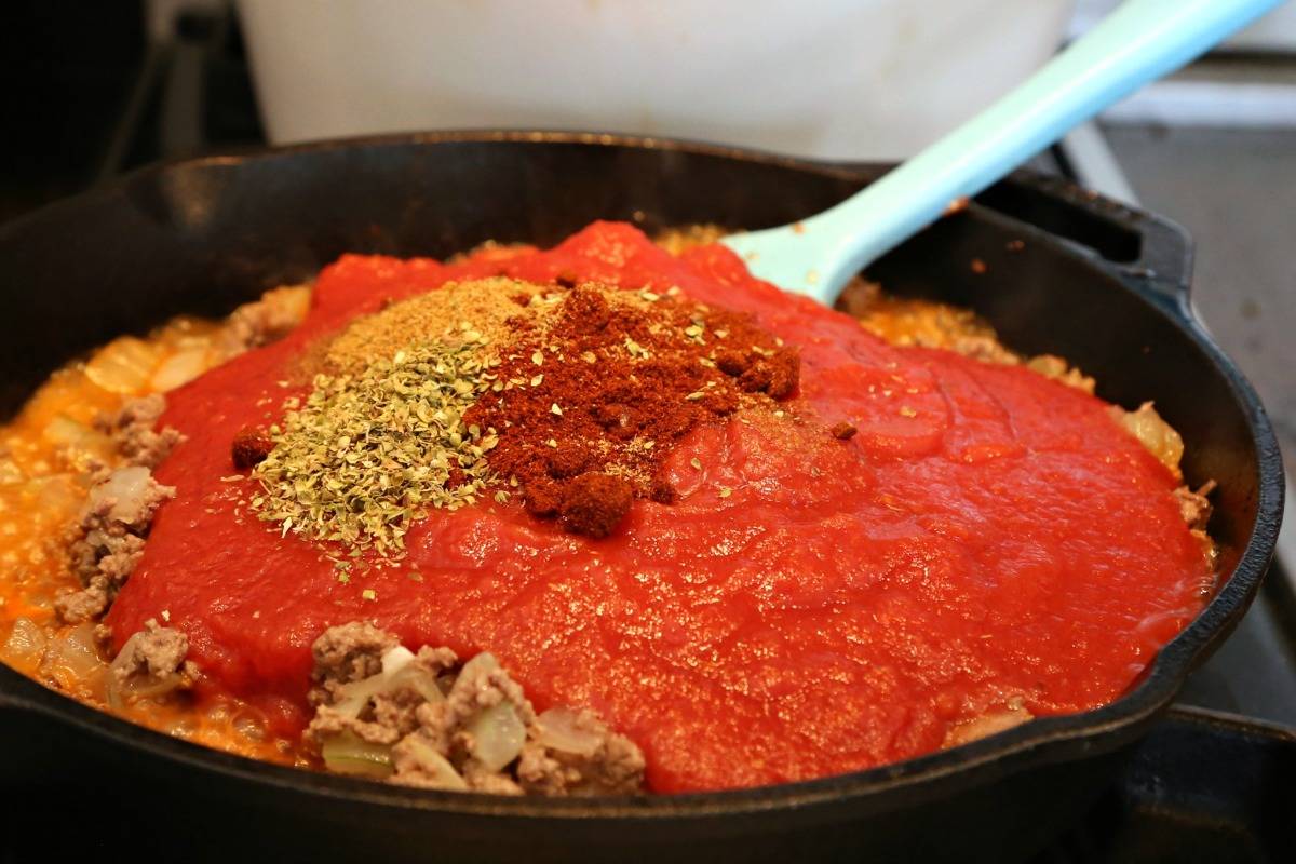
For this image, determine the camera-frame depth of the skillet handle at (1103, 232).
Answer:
Around 459 mm
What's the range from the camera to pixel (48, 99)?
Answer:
Around 588 mm
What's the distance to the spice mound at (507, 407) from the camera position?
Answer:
Around 368 mm
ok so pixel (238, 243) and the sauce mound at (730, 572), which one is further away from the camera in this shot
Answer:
Pixel (238, 243)
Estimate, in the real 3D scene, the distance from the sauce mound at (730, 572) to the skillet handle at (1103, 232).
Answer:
Around 177 mm
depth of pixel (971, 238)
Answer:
Around 466 mm
